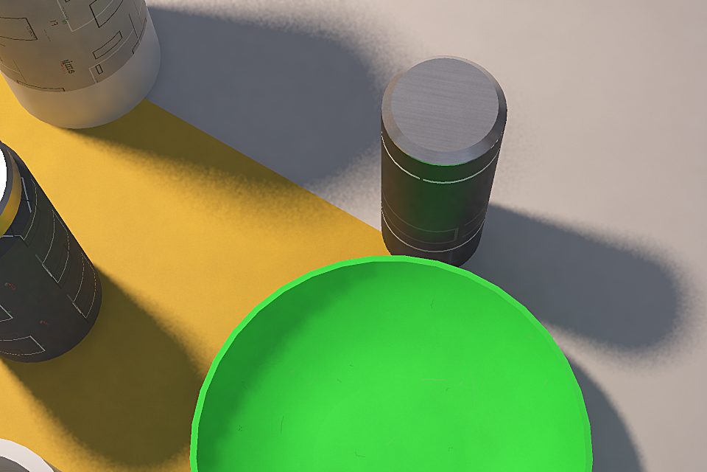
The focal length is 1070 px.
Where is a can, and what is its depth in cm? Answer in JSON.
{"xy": [439, 157], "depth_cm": 43.9}
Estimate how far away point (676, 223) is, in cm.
57.0
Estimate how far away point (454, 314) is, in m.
0.53
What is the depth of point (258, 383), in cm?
51.9
